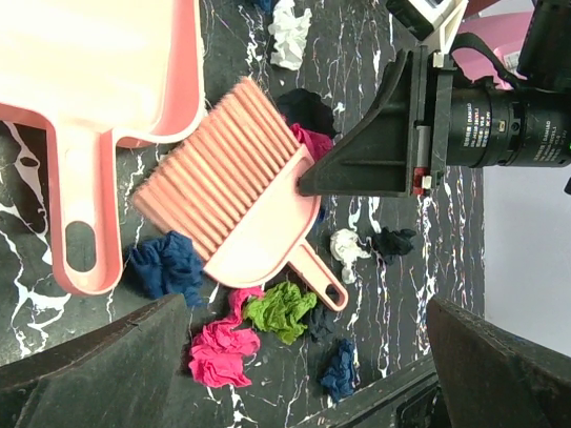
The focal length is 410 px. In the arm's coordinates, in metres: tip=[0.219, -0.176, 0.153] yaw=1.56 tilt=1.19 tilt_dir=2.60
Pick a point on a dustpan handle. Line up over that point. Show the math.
Dustpan handle: pixel (82, 242)
Spot straight below the gripper: (117, 294)
Gap right in the image ~ -0.035 m
Gap up in the image ~ 0.025 m
Image right, in the arm's axes = (cos(yaw), sin(yaw)) = (cos(1.56), sin(1.56)) = (0.011, 1.000)
Image up, in the arm's axes = (-sin(yaw), cos(yaw)) = (-1.000, 0.011)
Move = gap right * image right + gap up * image up = -0.035 * (0.011, 1.000) + 0.025 * (-1.000, 0.011) = (-0.025, -0.035) m
Target = tip + move = (0.219, -0.176) + (-0.025, -0.035) = (0.194, -0.211) m
Distance to move = sqrt((-0.025)**2 + (-0.035)**2) = 0.043 m
Lined up before the move (within 0.02 m)? 0.043 >= 0.02, so no
